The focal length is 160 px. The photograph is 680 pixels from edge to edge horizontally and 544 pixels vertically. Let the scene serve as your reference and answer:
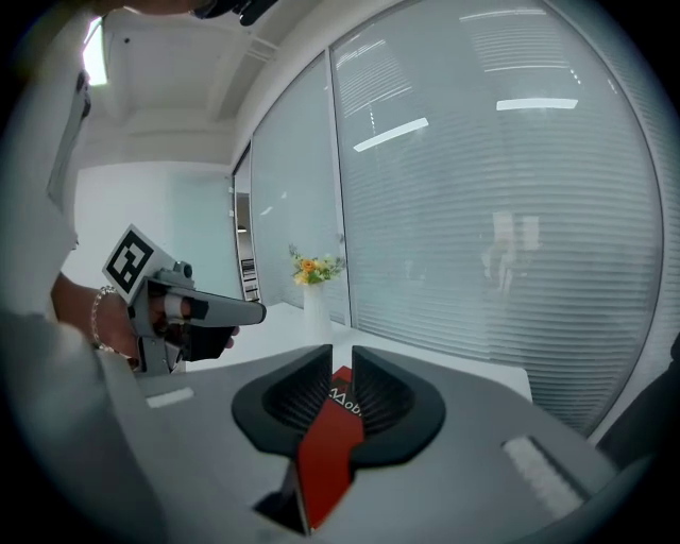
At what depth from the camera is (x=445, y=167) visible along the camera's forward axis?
1.165 ft

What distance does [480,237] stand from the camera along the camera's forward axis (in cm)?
33.0

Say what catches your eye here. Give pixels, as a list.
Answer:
- book (324,451)

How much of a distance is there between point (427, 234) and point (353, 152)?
423 millimetres

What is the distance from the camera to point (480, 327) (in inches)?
13.57

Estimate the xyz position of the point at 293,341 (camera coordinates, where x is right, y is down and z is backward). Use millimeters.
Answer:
(-184, 283, -556)

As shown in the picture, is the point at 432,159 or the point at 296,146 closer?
the point at 432,159

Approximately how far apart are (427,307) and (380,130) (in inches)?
24.33

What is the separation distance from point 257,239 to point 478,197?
1452 millimetres

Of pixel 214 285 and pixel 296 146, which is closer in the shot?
pixel 296 146

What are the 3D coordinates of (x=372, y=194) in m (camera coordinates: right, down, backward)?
(0.103, -0.250, -0.529)

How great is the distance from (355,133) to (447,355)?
845 mm

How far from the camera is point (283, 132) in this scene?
33.85 inches

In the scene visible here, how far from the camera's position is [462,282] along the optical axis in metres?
0.38

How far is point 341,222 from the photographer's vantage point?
61.8 centimetres

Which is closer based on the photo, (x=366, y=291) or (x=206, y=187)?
(x=366, y=291)

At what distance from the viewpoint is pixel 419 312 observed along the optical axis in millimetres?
471

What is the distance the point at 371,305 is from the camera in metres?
0.59
